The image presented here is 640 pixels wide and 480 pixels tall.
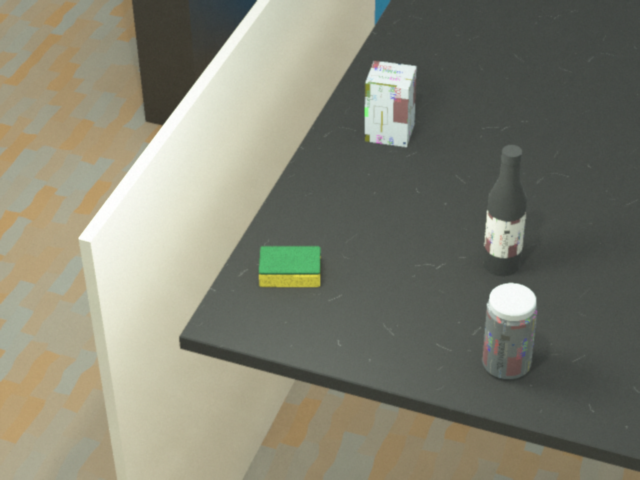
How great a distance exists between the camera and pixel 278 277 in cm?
234.6

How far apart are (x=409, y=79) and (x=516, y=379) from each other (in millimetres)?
622

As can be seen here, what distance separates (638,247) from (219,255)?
0.78 m

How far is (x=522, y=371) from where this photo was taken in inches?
86.37

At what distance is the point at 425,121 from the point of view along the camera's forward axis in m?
2.69

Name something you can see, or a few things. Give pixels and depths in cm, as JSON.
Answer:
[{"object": "box", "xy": [390, 103], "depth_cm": 257.6}, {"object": "sponge", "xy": [289, 267], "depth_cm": 234.7}]

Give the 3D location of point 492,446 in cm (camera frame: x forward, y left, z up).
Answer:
(327.6, -38.2, -45.7)

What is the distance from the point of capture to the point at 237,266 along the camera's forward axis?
2.40 m

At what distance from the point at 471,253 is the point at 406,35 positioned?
646 millimetres

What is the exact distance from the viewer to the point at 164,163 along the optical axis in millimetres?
2400

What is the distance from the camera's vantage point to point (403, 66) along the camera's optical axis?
8.517 ft

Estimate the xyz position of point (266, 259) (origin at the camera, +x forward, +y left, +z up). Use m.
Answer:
(2.362, 0.085, -0.031)

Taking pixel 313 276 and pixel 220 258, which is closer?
pixel 313 276

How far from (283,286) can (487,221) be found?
13.36 inches

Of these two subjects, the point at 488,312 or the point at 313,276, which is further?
the point at 313,276

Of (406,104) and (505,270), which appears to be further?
(406,104)

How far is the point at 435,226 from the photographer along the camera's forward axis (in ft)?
8.10

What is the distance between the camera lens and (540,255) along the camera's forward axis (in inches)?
94.87
